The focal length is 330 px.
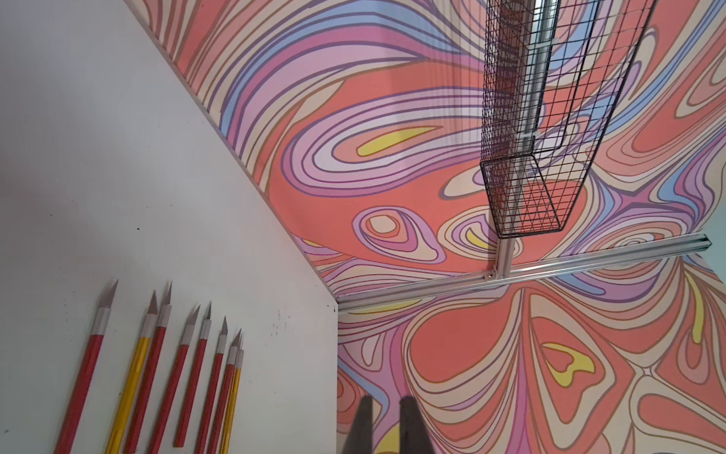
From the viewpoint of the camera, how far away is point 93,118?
0.298m

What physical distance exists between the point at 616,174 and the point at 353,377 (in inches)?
28.48

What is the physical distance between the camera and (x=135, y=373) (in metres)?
0.283

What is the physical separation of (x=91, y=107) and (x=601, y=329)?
948mm

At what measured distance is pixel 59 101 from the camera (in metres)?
0.273

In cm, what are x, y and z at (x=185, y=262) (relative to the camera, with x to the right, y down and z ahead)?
(-19.3, 3.6, 37.0)

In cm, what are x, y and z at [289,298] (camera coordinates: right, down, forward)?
(-13.1, 12.1, 60.2)

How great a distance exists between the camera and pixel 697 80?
0.497 metres

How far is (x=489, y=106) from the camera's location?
1.650 feet

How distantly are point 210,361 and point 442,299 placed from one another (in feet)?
2.069

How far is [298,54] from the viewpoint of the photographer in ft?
1.465

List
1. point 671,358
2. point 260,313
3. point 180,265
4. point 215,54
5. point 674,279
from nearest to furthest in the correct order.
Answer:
point 180,265 < point 215,54 < point 260,313 < point 671,358 < point 674,279

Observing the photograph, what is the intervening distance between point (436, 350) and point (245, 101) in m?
0.655

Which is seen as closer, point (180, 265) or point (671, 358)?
point (180, 265)

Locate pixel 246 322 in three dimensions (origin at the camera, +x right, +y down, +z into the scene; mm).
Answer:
(-158, 122, 458)

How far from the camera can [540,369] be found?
27.89 inches

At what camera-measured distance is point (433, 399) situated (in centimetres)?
73.5

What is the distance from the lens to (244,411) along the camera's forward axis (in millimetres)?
415

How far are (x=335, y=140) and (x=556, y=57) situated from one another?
13.50 inches

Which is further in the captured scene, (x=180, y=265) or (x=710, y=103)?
(x=710, y=103)

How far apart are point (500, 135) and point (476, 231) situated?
274mm

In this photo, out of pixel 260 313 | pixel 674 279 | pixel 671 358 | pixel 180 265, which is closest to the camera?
pixel 180 265

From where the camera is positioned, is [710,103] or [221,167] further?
[710,103]
